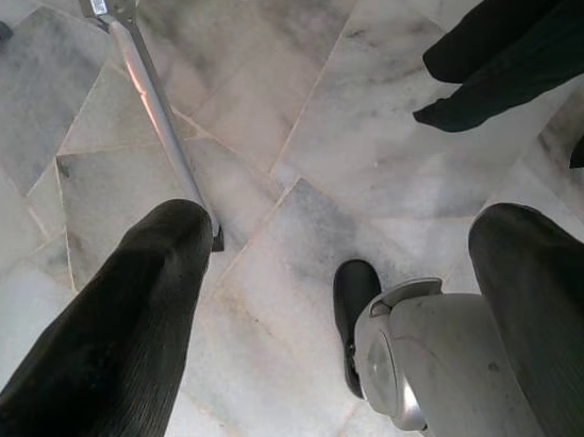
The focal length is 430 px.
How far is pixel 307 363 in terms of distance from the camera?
0.622 meters

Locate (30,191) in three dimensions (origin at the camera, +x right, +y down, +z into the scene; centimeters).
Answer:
(-40.2, -4.1, 67.2)

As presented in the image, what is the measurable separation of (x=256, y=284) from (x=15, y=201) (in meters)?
0.395

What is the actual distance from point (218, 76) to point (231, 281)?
12.29 inches

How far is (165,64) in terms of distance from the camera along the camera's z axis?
0.664 m

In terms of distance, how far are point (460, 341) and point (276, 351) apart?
47.5 centimetres

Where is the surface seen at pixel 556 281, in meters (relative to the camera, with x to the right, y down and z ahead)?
(0.044, 0.010, 0.070)

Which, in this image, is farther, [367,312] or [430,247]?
[430,247]

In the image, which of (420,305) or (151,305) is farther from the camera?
(420,305)

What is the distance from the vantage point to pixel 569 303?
2.61 inches

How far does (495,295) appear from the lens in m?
0.092

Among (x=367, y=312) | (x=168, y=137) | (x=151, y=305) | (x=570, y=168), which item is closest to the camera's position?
(x=151, y=305)

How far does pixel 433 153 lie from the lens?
2.074ft

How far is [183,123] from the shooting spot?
65.8cm

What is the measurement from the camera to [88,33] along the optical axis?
677 mm

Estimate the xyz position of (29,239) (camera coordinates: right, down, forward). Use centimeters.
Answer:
(-40.0, 3.2, 66.9)

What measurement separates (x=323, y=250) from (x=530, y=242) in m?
0.555

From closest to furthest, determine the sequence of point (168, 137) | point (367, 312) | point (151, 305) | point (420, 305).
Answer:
point (151, 305) → point (420, 305) → point (367, 312) → point (168, 137)

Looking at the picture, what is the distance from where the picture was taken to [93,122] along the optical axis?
67.0cm

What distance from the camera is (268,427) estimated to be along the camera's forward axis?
2.076 ft

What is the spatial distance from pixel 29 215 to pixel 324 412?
533 millimetres

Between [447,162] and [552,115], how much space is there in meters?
0.177

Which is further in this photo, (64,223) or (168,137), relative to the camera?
(64,223)
